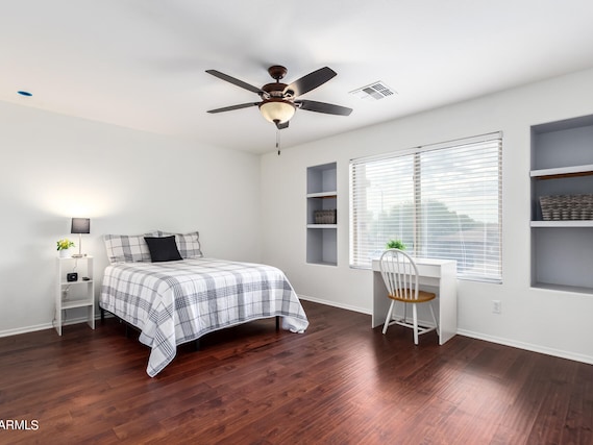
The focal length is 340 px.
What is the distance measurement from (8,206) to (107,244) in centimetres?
103

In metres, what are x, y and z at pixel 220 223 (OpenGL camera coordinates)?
(-1.26, -0.02, -5.58)

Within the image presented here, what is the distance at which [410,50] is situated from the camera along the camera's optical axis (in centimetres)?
258

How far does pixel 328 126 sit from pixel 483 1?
8.37 ft

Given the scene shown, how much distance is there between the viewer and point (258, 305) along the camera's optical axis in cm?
352

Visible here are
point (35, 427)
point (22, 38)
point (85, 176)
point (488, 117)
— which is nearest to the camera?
point (35, 427)

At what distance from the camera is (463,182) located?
3673 millimetres

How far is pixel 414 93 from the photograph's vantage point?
3381mm

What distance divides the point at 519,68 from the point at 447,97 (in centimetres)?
72

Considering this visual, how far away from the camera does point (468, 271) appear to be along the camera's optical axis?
3.64 meters

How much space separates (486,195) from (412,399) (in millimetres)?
2286

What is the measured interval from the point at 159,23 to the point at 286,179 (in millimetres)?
3587

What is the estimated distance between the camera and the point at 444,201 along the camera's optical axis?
3.82 metres

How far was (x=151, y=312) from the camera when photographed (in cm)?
295

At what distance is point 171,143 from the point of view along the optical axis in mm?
4980

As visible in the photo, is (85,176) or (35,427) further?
(85,176)

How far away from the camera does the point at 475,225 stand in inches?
141

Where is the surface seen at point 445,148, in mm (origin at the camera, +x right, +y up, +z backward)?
(1694, 841, -3795)

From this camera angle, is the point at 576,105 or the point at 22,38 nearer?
the point at 22,38

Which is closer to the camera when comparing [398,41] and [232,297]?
[398,41]

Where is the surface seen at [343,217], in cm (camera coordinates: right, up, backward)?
(68, 8, -485)

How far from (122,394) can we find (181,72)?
2.57 metres

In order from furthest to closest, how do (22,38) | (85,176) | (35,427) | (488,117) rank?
(85,176) → (488,117) → (22,38) → (35,427)
